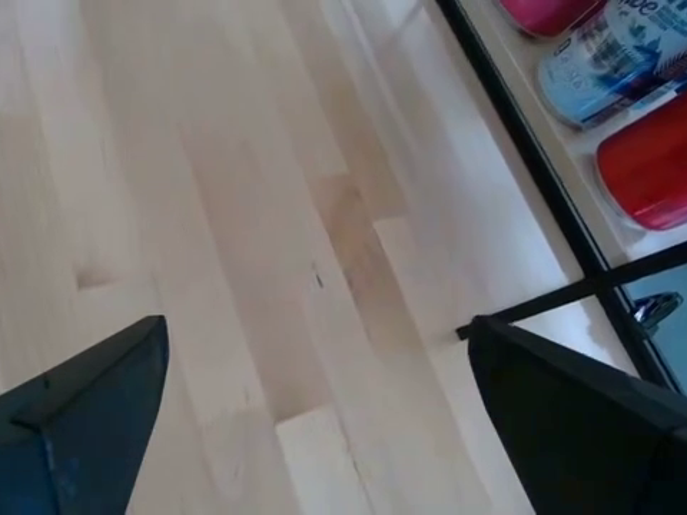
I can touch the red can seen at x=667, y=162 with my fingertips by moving 19.4 centimetres to the right, 1.7 centimetres up and 15.3 centimetres forward.
